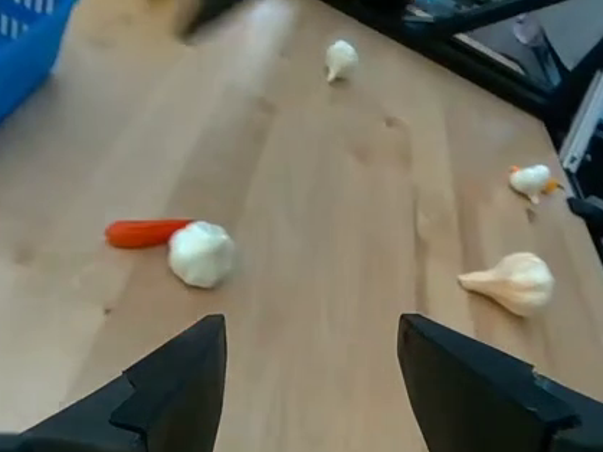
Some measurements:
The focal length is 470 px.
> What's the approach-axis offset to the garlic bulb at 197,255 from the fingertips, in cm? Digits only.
14.2
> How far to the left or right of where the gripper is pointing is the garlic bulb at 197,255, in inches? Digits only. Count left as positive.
2.0
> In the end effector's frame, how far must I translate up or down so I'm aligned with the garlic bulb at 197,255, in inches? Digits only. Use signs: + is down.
1.1
